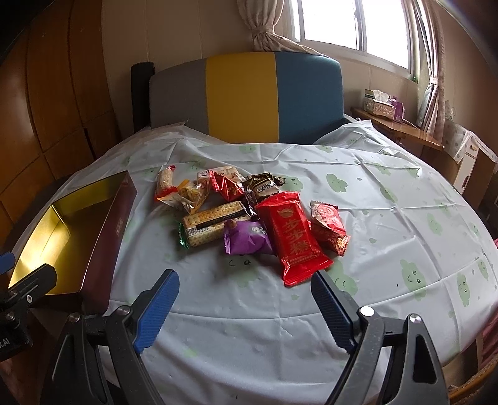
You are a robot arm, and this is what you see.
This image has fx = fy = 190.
To reach the cracker pack at (212, 224), does the long red packet at (293, 240) need to go left or right, judging by the image?
left
Does the purple packet at (246, 238) have a width larger than 2 centimeters?
Yes
